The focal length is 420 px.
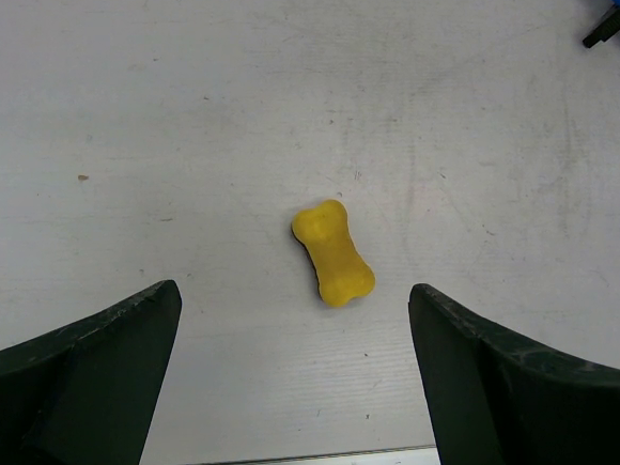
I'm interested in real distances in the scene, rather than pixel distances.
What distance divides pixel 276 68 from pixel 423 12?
0.127 meters

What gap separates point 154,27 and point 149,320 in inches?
10.72

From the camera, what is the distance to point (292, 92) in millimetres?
320

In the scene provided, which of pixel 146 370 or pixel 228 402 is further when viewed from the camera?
pixel 228 402

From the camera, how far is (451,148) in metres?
0.326

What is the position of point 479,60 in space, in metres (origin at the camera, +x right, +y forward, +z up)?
(0.134, 0.335, 0.136)

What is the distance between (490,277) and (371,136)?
0.141 m

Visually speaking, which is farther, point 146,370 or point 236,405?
point 236,405

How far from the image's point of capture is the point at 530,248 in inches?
12.76

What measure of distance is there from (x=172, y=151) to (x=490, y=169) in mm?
242

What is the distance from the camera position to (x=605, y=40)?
331 millimetres

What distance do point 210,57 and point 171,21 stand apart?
40mm

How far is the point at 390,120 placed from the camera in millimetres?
324

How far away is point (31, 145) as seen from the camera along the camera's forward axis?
0.301m

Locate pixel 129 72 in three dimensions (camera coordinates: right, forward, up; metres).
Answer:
(-0.134, 0.311, 0.119)

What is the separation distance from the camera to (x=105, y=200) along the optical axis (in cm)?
30.2

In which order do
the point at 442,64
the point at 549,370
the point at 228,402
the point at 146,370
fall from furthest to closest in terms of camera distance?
the point at 442,64 → the point at 228,402 → the point at 146,370 → the point at 549,370

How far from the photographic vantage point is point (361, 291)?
29.2 cm

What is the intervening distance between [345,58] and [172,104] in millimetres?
136

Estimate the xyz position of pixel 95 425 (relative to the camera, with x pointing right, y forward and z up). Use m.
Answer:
(-0.048, 0.092, -0.044)

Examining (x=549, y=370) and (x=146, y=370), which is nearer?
(x=549, y=370)

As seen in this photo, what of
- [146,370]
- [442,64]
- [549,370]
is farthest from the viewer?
[442,64]

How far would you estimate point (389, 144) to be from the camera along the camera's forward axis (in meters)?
0.322
